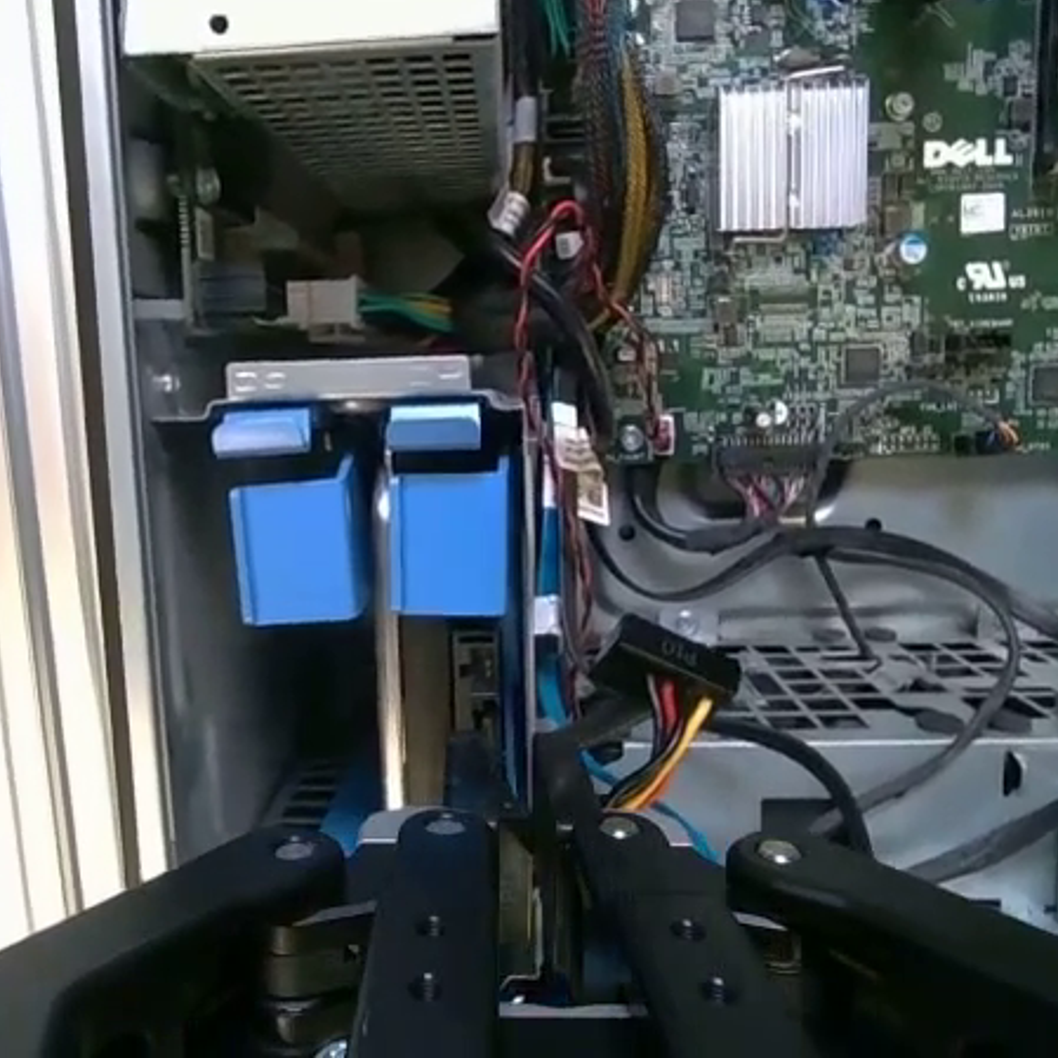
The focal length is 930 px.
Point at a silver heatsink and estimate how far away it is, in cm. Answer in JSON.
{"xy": [790, 133], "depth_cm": 27.9}
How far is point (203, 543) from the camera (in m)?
0.187
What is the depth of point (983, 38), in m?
0.278
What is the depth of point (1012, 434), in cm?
27.5
